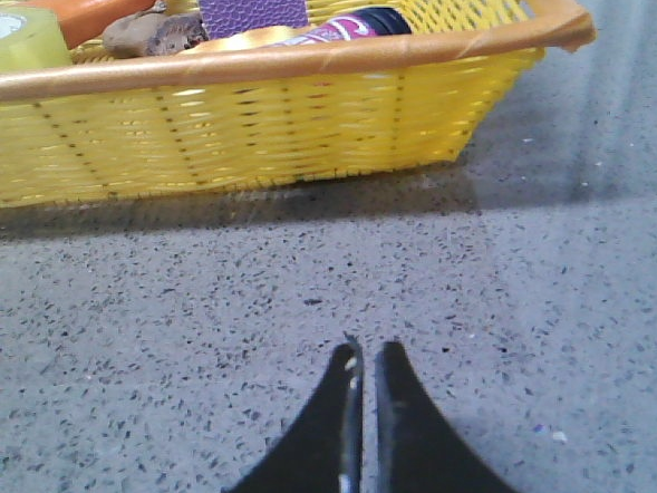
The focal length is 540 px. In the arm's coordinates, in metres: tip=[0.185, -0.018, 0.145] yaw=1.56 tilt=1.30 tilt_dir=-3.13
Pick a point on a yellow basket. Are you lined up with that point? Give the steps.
Yellow basket: at (95, 128)
Spot straight below the gripper: (379, 478)
Gap right in the picture ≈ -0.091 m
Gap up in the picture ≈ 0.104 m
Picture right, in the arm's axes = (cos(yaw), sin(yaw)) = (cos(1.56), sin(1.56)) = (0.011, 1.000)
Picture up, in the arm's axes = (-sin(yaw), cos(yaw)) = (-1.000, 0.011)
Move = gap right * picture right + gap up * picture up = -0.091 * (0.011, 1.000) + 0.104 * (-1.000, 0.011) = (-0.105, -0.090) m
Target = tip + move = (0.185, -0.018) + (-0.105, -0.090) = (0.080, -0.108) m
Length of the move = sqrt((-0.105)^2 + (-0.090)^2) = 0.138 m
Lined up (within 0.02 m)? 0.138 >= 0.02, so no
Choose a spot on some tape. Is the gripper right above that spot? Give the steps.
Tape: at (30, 34)
Spot straight below the gripper: (379, 478)
Gap right in the picture ≈ -0.162 m
Gap up in the picture ≈ 0.212 m
Picture right, in the arm's axes = (cos(yaw), sin(yaw)) = (cos(1.56), sin(1.56)) = (0.011, 1.000)
Picture up, in the arm's axes = (-sin(yaw), cos(yaw)) = (-1.000, 0.011)
Move = gap right * picture right + gap up * picture up = -0.162 * (0.011, 1.000) + 0.212 * (-1.000, 0.011) = (-0.214, -0.160) m
Target = tip + move = (0.185, -0.018) + (-0.214, -0.160) = (-0.029, -0.178) m
Length of the move = sqrt((-0.214)^2 + (-0.160)^2) = 0.267 m
Lined up (within 0.02 m)? 0.267 >= 0.02, so no
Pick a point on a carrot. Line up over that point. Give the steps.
Carrot: at (87, 10)
Spot straight below the gripper: (379, 478)
Gap right in the picture ≈ -0.178 m
Gap up in the picture ≈ 0.316 m
Picture right, in the arm's axes = (cos(yaw), sin(yaw)) = (cos(1.56), sin(1.56)) = (0.011, 1.000)
Picture up, in the arm's axes = (-sin(yaw), cos(yaw)) = (-1.000, 0.011)
Move = gap right * picture right + gap up * picture up = -0.178 * (0.011, 1.000) + 0.316 * (-1.000, 0.011) = (-0.318, -0.175) m
Target = tip + move = (0.185, -0.018) + (-0.318, -0.175) = (-0.133, -0.193) m
Length of the move = sqrt((-0.318)^2 + (-0.175)^2) = 0.363 m
Lined up before moving (within 0.02 m)? 0.363 >= 0.02, so no
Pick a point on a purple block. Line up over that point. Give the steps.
Purple block: at (237, 5)
Spot straight below the gripper: (379, 478)
Gap right in the picture ≈ -0.063 m
Gap up in the picture ≈ 0.248 m
Picture right, in the arm's axes = (cos(yaw), sin(yaw)) = (cos(1.56), sin(1.56)) = (0.011, 1.000)
Picture up, in the arm's axes = (-sin(yaw), cos(yaw)) = (-1.000, 0.011)
Move = gap right * picture right + gap up * picture up = -0.063 * (0.011, 1.000) + 0.248 * (-1.000, 0.011) = (-0.249, -0.060) m
Target = tip + move = (0.185, -0.018) + (-0.249, -0.060) = (-0.064, -0.078) m
Length of the move = sqrt((-0.249)^2 + (-0.060)^2) = 0.256 m
Lined up before moving (within 0.02 m)? 0.256 >= 0.02, so no
